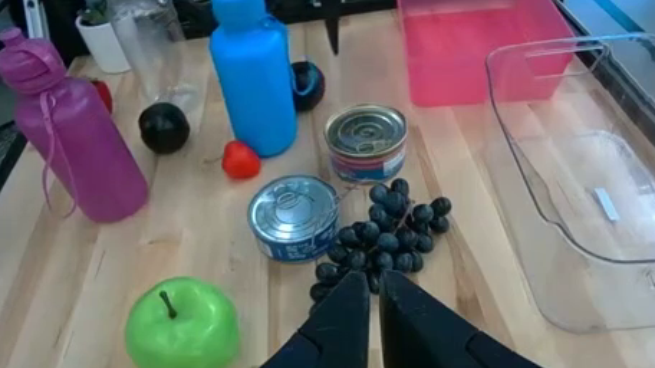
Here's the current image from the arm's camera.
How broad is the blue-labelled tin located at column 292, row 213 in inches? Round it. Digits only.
3

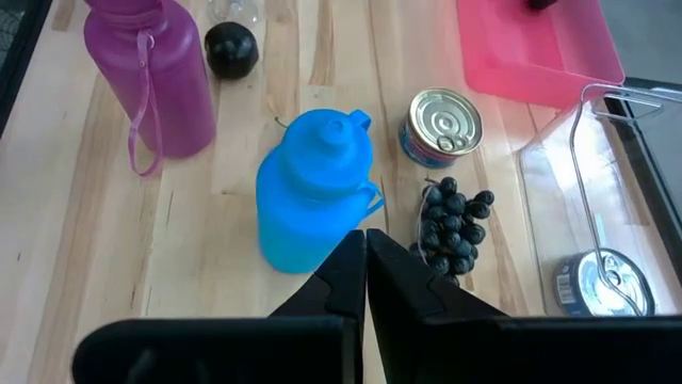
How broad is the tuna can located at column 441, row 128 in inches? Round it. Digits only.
3

